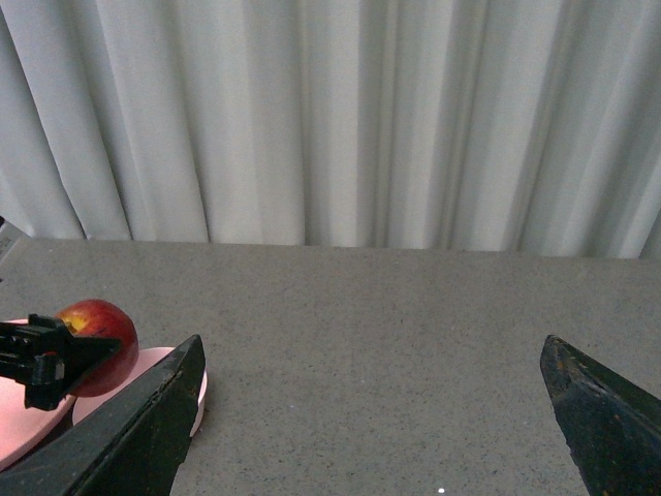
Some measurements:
point (565, 105)–point (422, 148) distance (millimetres): 229
farthest of point (565, 105) and point (172, 439): point (565, 105)
estimated depth of point (177, 116) (millimetres): 631
point (230, 264) z distance from camera (millimetres): 688
point (209, 189) depth value (millimetres): 712
3D distance between point (177, 116) and point (387, 307) (millimetres): 432
point (387, 307) depth value (millimetres): 588
